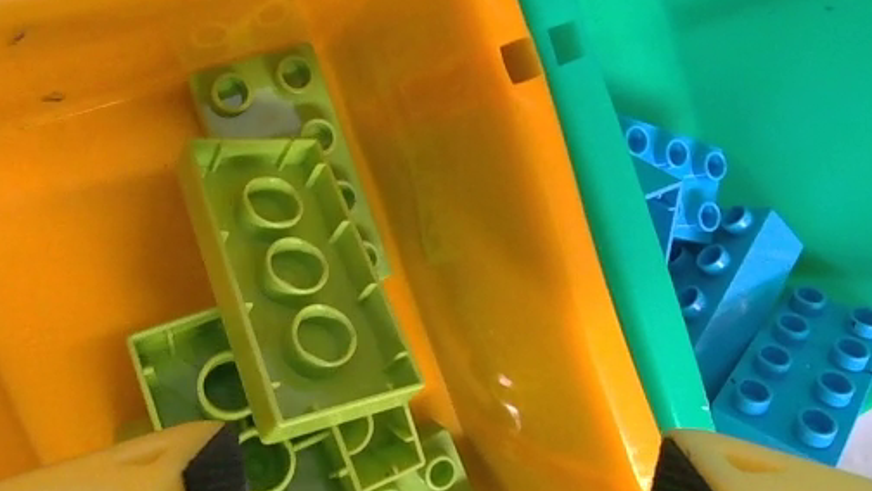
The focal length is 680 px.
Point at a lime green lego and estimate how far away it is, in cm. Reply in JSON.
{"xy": [324, 360], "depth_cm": 13.1}
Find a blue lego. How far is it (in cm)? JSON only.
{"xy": [793, 395], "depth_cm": 18.4}
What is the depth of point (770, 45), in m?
0.197
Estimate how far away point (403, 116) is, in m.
0.157
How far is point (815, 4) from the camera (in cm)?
18.3
